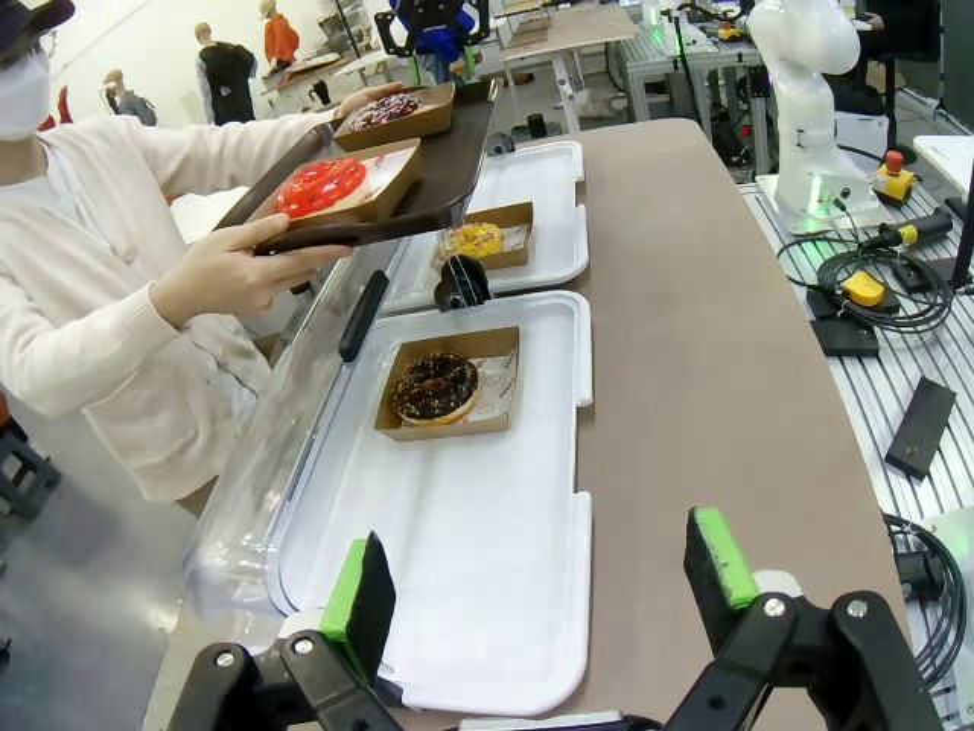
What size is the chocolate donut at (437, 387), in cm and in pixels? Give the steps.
Real size ≈ 9.3 cm
Edge pixels: (391, 389), (477, 389)
Size in the image = 477 - 391 = 86 px
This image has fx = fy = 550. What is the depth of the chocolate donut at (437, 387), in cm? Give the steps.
Distance from the camera = focal length · real size / size in the image = 550 · 9.3 / 86 = 59.5 cm
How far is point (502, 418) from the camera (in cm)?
51.6
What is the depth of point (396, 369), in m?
0.610
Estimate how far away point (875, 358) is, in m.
0.628
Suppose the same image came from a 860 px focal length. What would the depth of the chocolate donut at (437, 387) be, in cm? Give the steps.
Distance from the camera = focal length · real size / size in the image = 860 · 9.3 / 86 = 93.0 cm
